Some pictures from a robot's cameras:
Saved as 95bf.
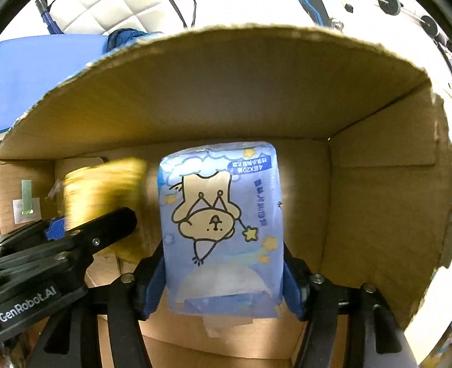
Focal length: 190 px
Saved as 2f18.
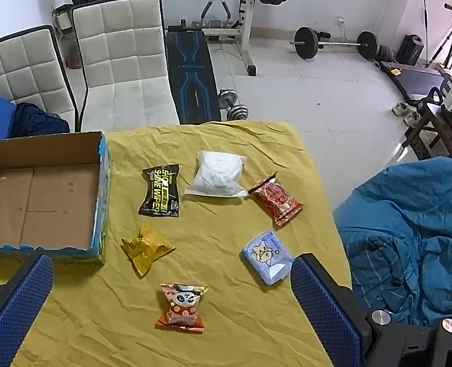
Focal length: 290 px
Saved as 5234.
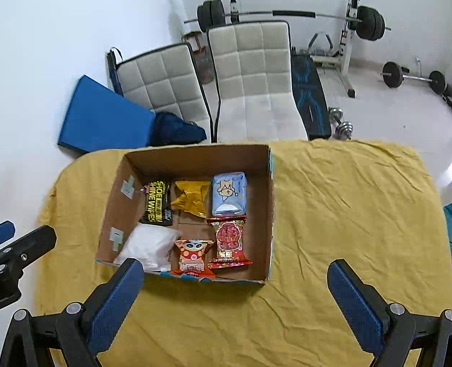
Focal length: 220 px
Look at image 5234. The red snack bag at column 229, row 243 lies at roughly 39.8 centimetres from the camera.
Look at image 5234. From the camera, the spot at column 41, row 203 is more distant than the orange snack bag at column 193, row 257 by 14.0 centimetres.
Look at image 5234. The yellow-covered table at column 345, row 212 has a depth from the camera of 42.5 centimetres.
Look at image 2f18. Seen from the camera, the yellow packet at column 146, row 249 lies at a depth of 49.6 centimetres.
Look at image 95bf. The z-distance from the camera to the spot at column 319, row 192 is 12.9 centimetres.
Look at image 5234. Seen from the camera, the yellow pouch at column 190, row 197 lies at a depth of 44.9 centimetres.
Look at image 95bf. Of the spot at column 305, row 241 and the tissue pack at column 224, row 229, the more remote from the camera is the spot at column 305, row 241.
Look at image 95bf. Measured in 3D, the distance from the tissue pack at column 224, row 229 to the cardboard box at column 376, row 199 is 8.2 centimetres.
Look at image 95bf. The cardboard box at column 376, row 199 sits 7.6 centimetres from the camera.
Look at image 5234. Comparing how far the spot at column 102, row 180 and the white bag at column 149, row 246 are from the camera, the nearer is the white bag at column 149, row 246.
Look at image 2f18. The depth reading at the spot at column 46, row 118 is 96.6 centimetres.
